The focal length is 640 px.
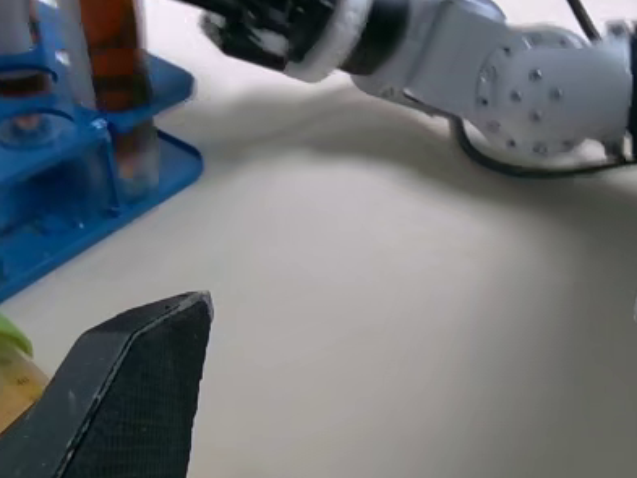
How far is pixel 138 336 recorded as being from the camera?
76mm

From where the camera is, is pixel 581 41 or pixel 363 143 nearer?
pixel 581 41

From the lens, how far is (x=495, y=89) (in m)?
0.273

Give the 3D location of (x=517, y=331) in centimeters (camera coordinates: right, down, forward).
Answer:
(7.3, 3.4, 22.9)

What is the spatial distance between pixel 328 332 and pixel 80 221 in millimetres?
107

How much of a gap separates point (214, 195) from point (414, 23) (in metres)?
0.111

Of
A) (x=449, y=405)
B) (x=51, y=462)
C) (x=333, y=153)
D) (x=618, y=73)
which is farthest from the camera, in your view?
(x=333, y=153)

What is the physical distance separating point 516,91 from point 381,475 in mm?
169

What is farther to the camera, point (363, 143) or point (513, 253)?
point (363, 143)

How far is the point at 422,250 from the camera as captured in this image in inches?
10.21

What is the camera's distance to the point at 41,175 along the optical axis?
24.4cm

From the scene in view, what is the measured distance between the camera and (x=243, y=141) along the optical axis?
0.309m

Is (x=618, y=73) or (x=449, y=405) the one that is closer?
(x=449, y=405)

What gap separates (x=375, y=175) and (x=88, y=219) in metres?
0.124

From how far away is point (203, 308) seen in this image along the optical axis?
0.320 ft

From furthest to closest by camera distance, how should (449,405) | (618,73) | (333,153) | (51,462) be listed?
(333,153) → (618,73) → (449,405) → (51,462)

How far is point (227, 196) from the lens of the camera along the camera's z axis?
0.277m

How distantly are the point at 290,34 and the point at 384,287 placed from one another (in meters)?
0.103

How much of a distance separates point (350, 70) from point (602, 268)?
0.448 ft

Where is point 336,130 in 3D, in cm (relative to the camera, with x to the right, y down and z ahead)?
(0.9, -5.4, 32.3)

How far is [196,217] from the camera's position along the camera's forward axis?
26.6 centimetres

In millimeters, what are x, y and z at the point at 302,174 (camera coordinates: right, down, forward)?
(-7, -29, 292)

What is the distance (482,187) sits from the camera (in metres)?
0.297
